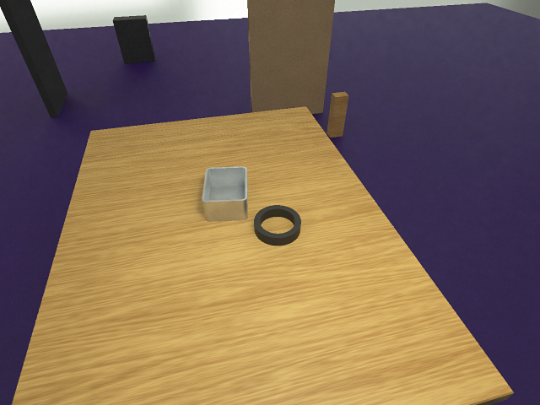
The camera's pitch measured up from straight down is 49 degrees.
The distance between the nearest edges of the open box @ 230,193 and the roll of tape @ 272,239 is 2.3 cm.
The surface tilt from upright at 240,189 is 87 degrees.
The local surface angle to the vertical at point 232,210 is 0 degrees.
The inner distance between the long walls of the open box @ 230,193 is 8.9 cm.
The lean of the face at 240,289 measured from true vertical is 90 degrees.
